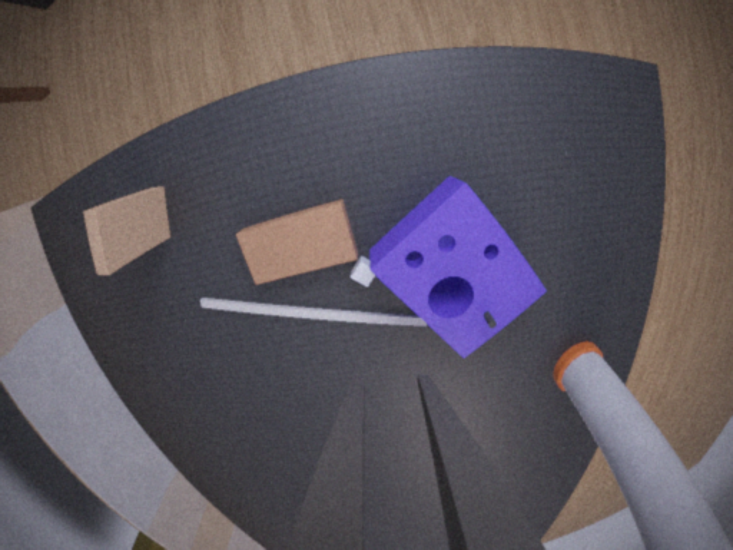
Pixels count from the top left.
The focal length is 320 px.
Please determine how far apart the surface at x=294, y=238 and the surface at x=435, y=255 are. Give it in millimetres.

147

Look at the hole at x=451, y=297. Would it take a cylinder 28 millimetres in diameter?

Yep.

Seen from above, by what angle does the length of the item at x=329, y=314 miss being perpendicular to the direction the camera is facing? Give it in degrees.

4

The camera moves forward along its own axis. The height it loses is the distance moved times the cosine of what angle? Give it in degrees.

24

